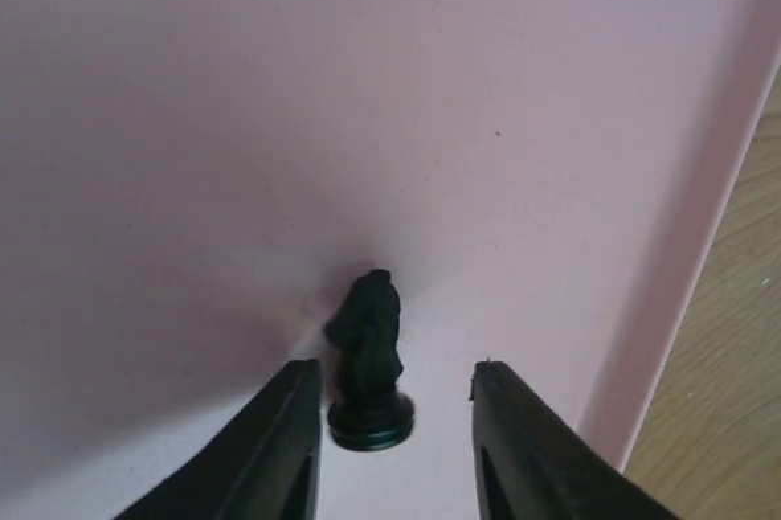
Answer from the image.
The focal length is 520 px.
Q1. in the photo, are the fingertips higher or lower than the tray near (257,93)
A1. Lower.

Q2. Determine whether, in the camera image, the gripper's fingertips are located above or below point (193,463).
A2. Above.

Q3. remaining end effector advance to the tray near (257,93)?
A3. About 1.8 centimetres.

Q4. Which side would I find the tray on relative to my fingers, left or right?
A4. Left.

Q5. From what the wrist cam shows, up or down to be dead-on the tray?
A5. Up.

